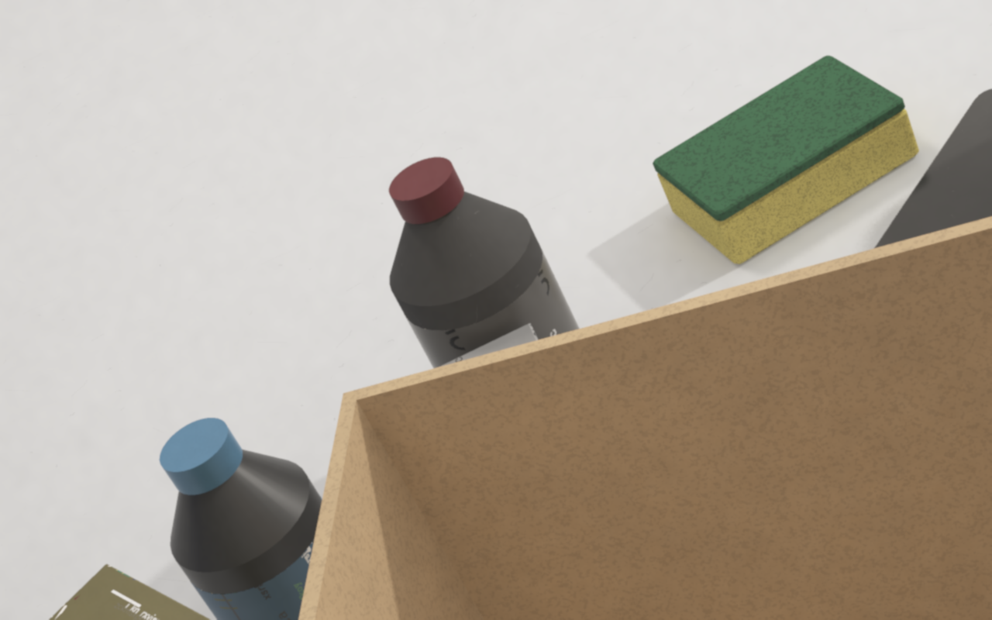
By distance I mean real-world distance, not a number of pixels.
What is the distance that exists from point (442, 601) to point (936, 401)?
163 mm

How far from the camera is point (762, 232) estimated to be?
0.91 m

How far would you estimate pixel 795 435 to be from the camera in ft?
1.83

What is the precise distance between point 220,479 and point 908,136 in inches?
15.39

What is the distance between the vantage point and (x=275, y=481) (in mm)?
746

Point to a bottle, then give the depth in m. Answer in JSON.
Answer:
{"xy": [240, 523], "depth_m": 0.735}

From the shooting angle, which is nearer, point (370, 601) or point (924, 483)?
point (370, 601)

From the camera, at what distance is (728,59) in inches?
42.01

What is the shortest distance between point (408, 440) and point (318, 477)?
1.156 feet

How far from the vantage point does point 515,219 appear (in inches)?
32.41

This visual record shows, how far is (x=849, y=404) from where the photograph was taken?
21.62 inches

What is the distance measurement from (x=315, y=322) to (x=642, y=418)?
48.7 cm

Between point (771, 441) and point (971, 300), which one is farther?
point (771, 441)

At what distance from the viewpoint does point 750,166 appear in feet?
3.00

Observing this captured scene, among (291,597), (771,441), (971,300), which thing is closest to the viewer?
(971,300)

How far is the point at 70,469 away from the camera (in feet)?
3.30

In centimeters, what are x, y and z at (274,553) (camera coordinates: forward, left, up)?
(73.7, 8.7, -9.6)

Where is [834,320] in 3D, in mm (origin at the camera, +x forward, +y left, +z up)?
(530, -96, -3)
